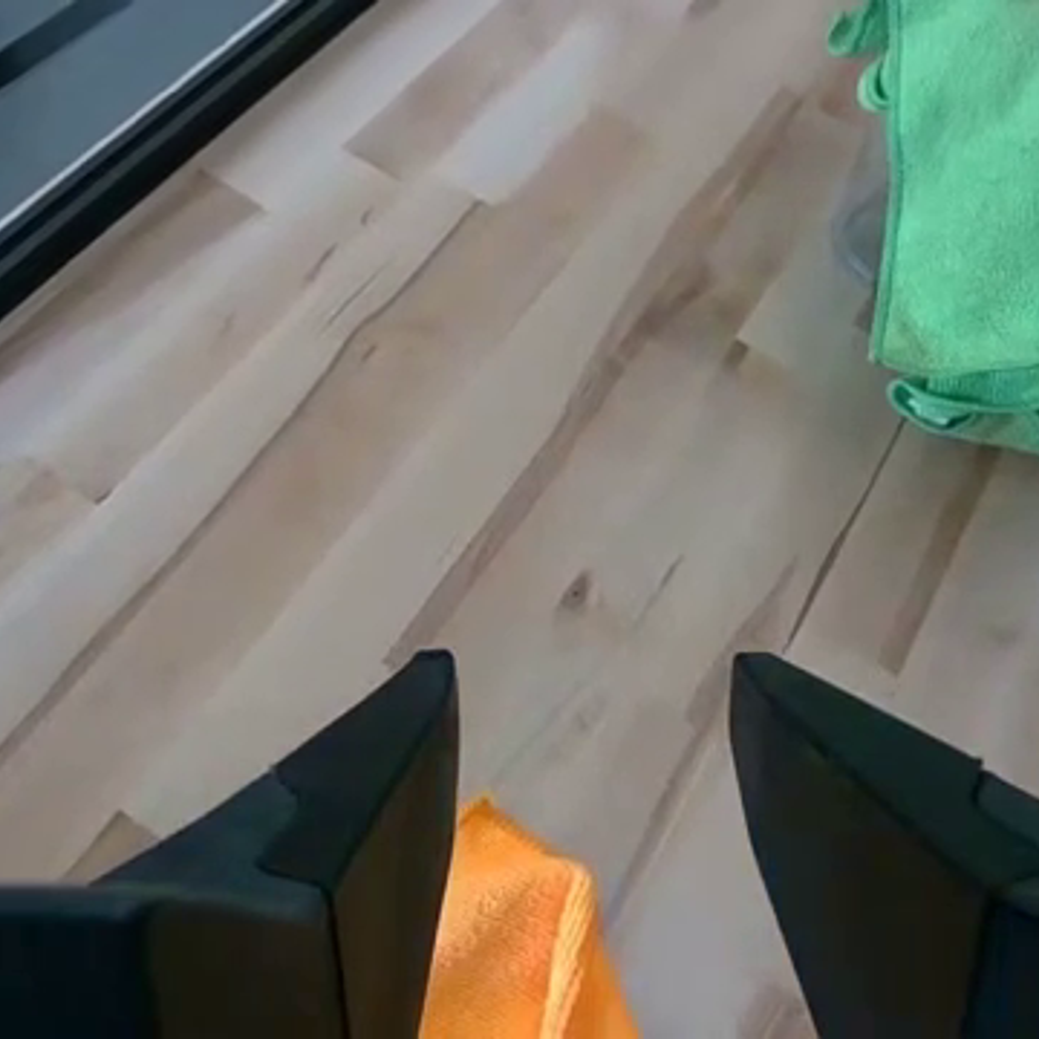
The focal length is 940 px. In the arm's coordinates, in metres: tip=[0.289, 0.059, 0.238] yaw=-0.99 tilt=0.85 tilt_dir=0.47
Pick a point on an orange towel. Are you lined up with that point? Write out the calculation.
Orange towel: pixel (520, 979)
Spot straight below the gripper: (461, 915)
Offset right in the picture: about 0.020 m
Offset up in the picture: about -0.021 m
Picture right, in the arm's axes = (cos(yaw), sin(yaw)) = (cos(-0.99), sin(-0.99)) = (0.549, -0.836)
Picture up, in the arm's axes = (-sin(yaw), cos(yaw)) = (0.836, 0.549)
Move = offset right * picture right + offset up * picture up = 0.020 * (0.549, -0.836) + (-0.021) * (0.836, 0.549) = (-0.007, -0.028) m
Target = tip + move = (0.289, 0.059) + (-0.007, -0.028) = (0.282, 0.031) m
Distance to move = sqrt((-0.007)^2 + (-0.028)^2) = 0.029 m
Lined up (within 0.02 m)? 0.029 >= 0.02, so no
